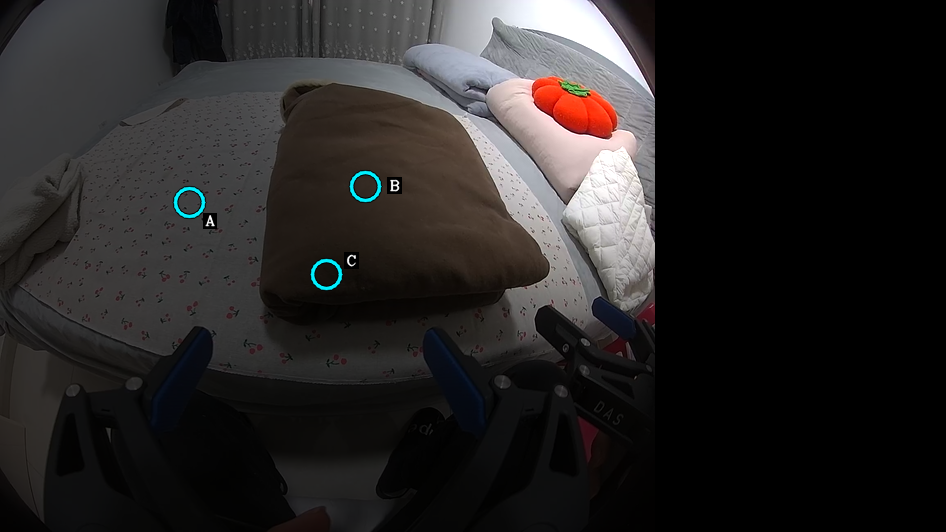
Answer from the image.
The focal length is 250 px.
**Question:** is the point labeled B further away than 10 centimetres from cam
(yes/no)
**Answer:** Yes.

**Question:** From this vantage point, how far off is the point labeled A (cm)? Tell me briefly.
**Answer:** Somewhere near 32.4 centimetres.

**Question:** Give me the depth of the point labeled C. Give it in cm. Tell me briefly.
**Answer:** It's 18.0 centimetres away.

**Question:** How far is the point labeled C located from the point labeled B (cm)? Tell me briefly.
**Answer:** Just about 9.6 centimetres.

